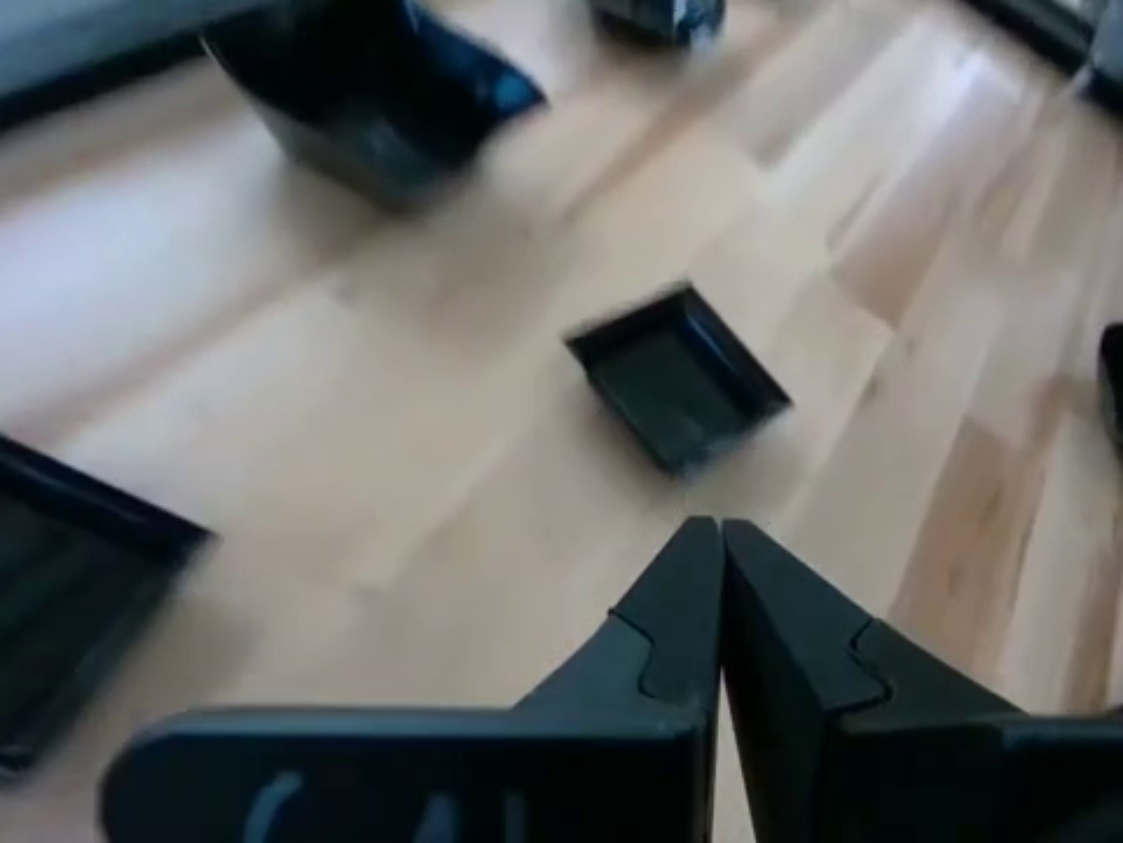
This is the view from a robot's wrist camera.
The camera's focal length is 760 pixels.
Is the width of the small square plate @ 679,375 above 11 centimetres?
no

